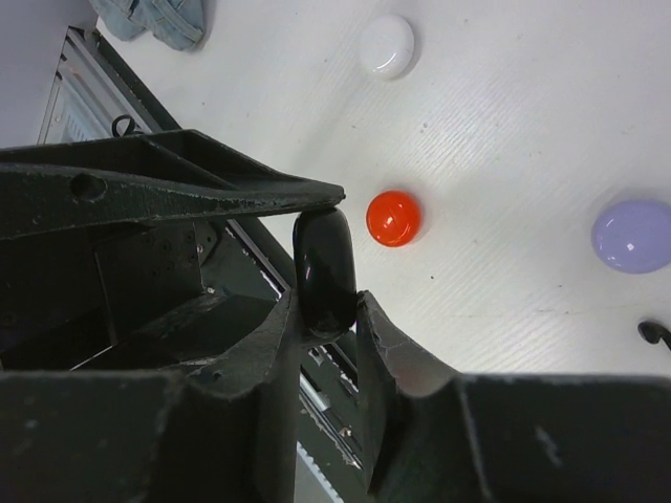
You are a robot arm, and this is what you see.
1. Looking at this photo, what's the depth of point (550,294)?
310 mm
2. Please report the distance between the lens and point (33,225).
112 mm
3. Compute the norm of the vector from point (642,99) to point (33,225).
333 mm
